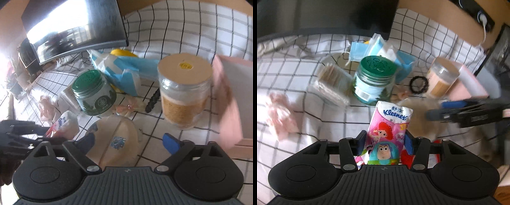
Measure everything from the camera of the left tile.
Determine whether point (x=212, y=118) is located at a distance greater than 40 cm from the camera.
=> No
How far does the round puff case at (x=117, y=139) lie from the point of view of this shot? Roughly is fine.
=> Approximately 15 cm.
I'd like the distance from the camera to point (x=190, y=139). Roughly is fine.
=> Looks like 17 cm.
From point (x=123, y=41), how far is point (x=216, y=111)? Roughly is fine.
=> About 25 cm.
Please estimate how far point (x=94, y=127) lies from the round puff case at (x=117, y=139). Roughly is fine.
=> 4 cm or so.
Measure how much further back point (x=123, y=41) is relative to point (x=94, y=127). Roughly is fine.
=> 8 cm more distance.
Give me the direct distance from point (x=125, y=42) to point (x=33, y=118). Roughly is fine.
=> They're about 44 cm apart.
What's the depth of point (x=33, y=118) in this frame? Roughly is fine.
=> 36 cm, roughly.
